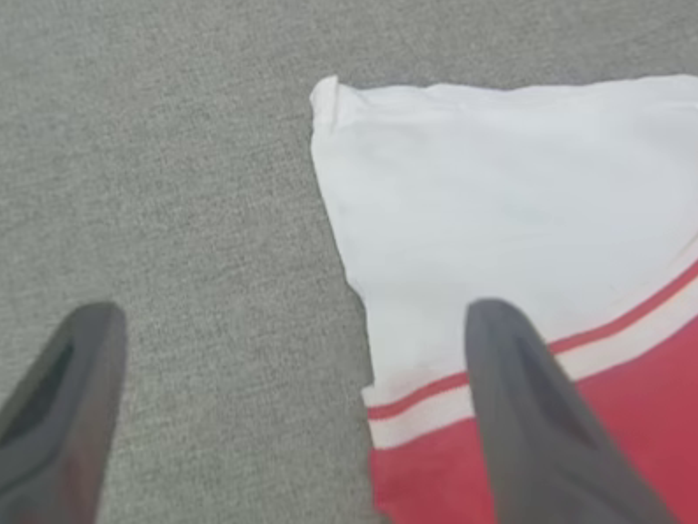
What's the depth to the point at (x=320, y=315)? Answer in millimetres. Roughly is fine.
267 millimeters

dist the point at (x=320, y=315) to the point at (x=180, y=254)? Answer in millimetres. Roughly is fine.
52 millimeters

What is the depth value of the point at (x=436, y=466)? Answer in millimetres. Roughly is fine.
237 millimeters

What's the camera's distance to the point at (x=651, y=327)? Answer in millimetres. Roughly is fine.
262 millimeters

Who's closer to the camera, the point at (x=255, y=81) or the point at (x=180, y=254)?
the point at (x=180, y=254)

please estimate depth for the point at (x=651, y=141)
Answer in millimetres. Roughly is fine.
293 millimeters

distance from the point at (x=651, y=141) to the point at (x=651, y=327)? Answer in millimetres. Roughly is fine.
70 millimeters

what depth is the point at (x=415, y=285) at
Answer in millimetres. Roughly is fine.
270 millimeters

